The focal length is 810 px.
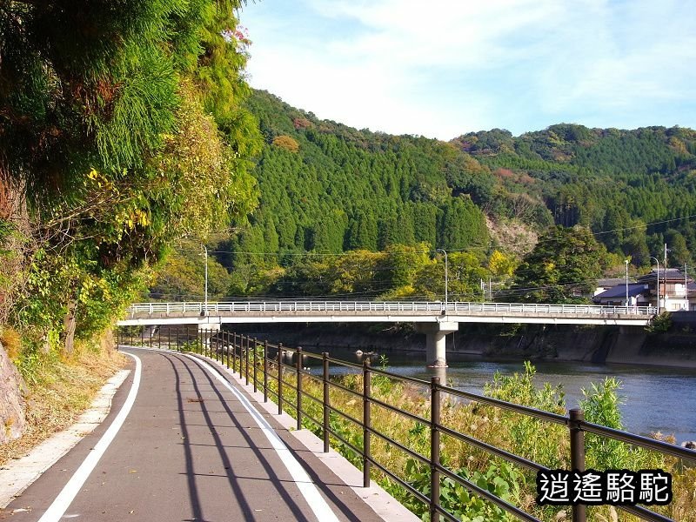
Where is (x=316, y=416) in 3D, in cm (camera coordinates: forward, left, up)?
(1360, 54, -262)

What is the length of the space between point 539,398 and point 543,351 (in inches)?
2102

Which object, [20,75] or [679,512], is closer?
[20,75]

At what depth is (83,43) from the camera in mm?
5840

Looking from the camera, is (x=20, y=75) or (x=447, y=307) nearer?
(x=20, y=75)

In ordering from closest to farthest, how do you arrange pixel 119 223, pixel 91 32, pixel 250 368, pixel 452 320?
1. pixel 91 32
2. pixel 119 223
3. pixel 250 368
4. pixel 452 320

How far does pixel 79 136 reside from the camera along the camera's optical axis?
21.4 feet

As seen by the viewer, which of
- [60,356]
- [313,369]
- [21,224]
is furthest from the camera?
[313,369]

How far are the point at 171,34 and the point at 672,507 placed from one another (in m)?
7.88

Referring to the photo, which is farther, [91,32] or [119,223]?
[119,223]

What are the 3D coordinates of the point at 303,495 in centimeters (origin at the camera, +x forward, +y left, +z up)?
(675, 38, -196)

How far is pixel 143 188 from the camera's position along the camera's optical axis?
1173cm

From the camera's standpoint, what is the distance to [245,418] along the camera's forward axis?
11.8m

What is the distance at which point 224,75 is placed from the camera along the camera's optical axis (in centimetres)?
1827

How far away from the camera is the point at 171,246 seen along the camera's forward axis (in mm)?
18047

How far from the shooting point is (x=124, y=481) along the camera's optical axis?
7430 millimetres

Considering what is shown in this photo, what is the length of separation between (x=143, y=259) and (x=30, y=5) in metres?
11.2

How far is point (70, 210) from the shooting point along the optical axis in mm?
10750

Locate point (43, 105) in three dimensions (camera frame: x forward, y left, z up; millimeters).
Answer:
(6332, 2387, 1219)

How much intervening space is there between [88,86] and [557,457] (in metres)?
8.02

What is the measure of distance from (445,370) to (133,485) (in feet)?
155

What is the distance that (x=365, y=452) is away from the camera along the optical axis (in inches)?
278

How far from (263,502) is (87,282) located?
8425mm
